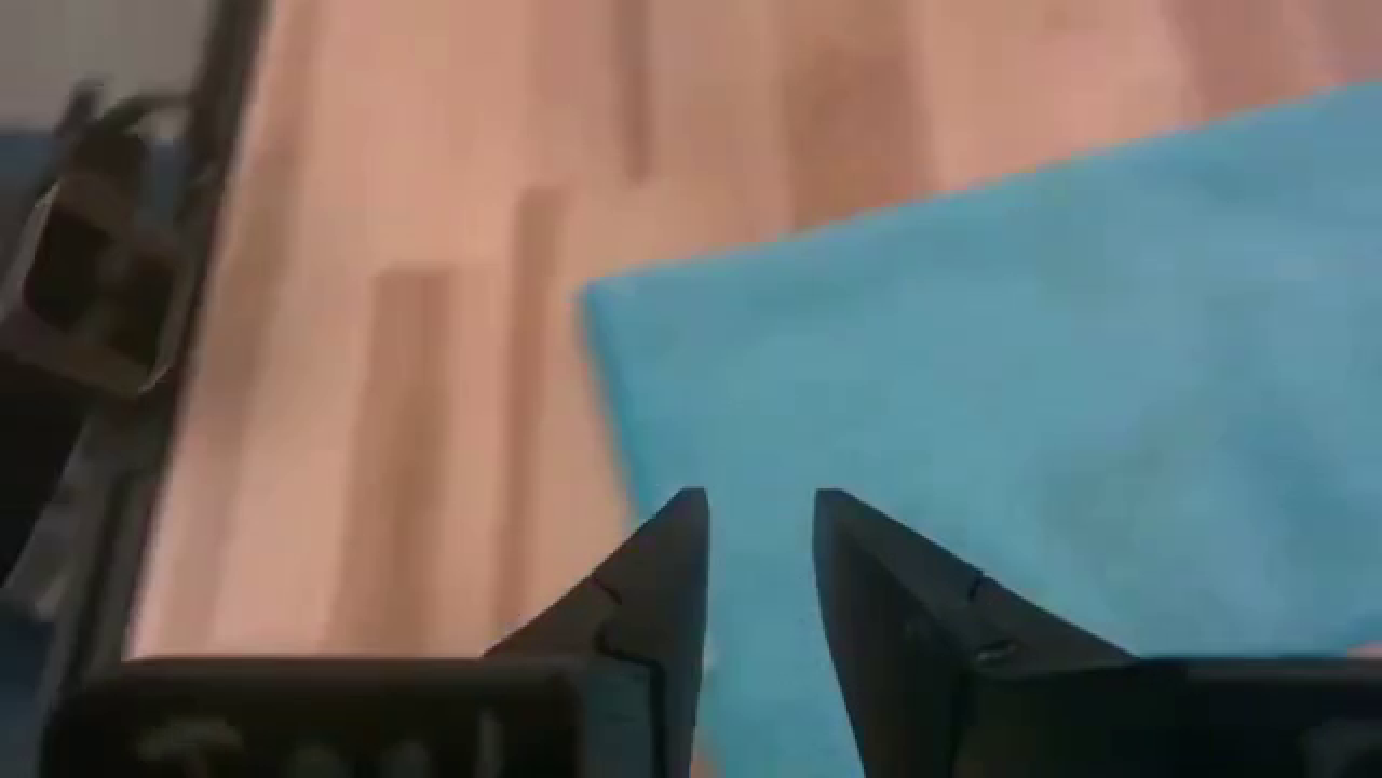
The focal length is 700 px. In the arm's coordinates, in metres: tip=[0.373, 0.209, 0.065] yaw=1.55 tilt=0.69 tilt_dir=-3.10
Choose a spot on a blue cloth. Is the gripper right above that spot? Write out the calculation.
Blue cloth: at (1059, 355)
Where the gripper would land: (749, 561)
Offset right in the picture: about 0.087 m
Offset up in the picture: about 0.056 m
Picture right, in the arm's axes = (cos(yaw), sin(yaw)) = (cos(1.55), sin(1.55)) = (0.021, 1.000)
Picture up, in the arm's axes = (-sin(yaw), cos(yaw)) = (-1.000, 0.021)
Move = offset right * picture right + offset up * picture up = 0.087 * (0.021, 1.000) + 0.056 * (-1.000, 0.021) = (-0.054, 0.088) m
Goal = tip + move = (0.373, 0.209) + (-0.054, 0.088) = (0.319, 0.297) m
Distance to move = sqrt((-0.054)^2 + 0.088^2) = 0.103 m
Lined up (within 0.02 m)? 0.103 >= 0.02, so no
